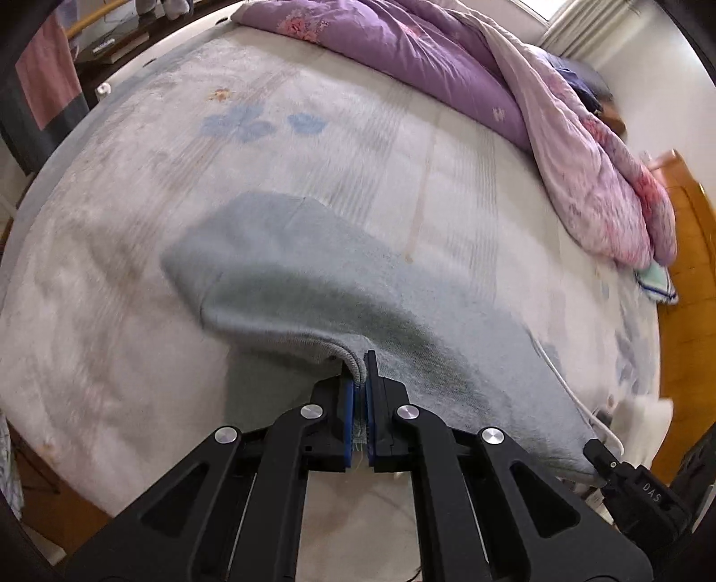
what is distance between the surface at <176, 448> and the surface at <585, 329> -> Estimated: 70.9 centimetres.
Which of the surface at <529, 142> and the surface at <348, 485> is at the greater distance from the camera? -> The surface at <529, 142>.
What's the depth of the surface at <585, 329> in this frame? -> Roughly 43.6 centimetres from the viewpoint.
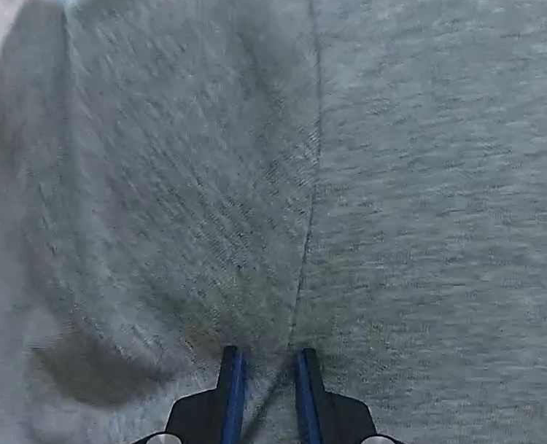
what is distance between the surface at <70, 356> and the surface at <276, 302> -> Estimated: 6.7 centimetres.
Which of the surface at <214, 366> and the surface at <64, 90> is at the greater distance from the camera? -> The surface at <64, 90>.
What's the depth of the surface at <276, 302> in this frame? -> Roughly 10.9 centimetres from the viewpoint.
